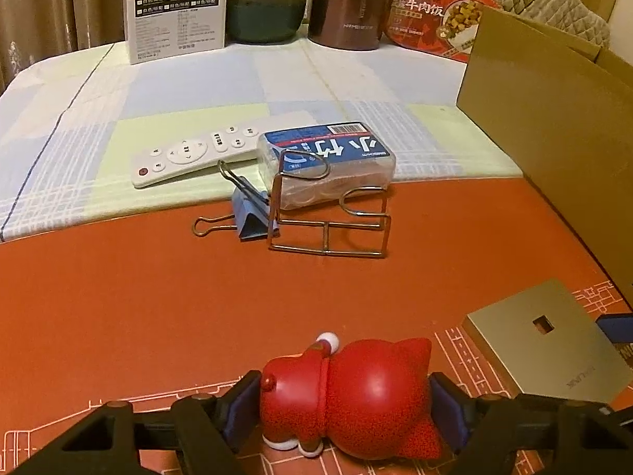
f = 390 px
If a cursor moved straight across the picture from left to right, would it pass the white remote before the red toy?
yes

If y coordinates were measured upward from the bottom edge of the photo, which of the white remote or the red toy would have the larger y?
the white remote

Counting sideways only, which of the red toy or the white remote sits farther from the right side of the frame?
the white remote

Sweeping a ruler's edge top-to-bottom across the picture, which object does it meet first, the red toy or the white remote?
the white remote

